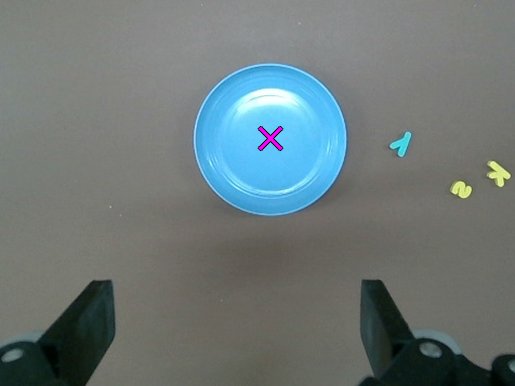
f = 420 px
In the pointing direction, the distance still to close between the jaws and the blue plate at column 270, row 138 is 39.8 centimetres.
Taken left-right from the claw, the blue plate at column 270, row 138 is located 1.7 centimetres to the right.
